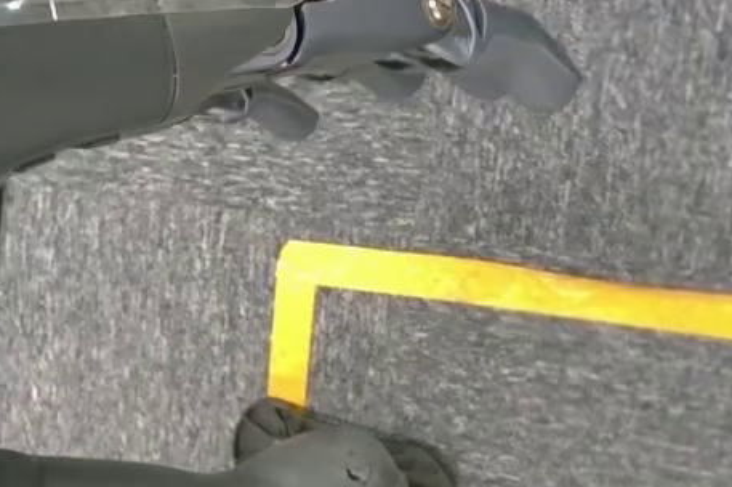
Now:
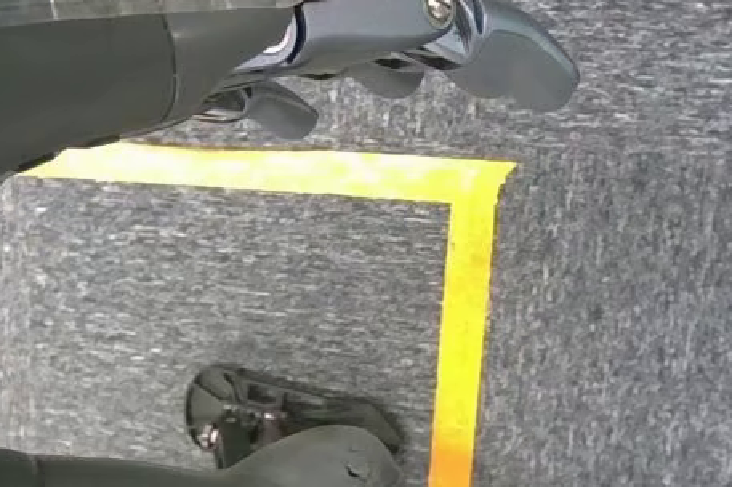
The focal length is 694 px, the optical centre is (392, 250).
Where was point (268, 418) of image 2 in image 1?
hidden
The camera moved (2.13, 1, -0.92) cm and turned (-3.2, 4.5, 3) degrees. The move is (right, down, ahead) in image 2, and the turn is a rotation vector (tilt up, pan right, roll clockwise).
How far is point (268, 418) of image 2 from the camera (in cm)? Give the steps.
Same point in image 1: hidden, so can't triangulate
Depth by eye ≈ 20.2 cm
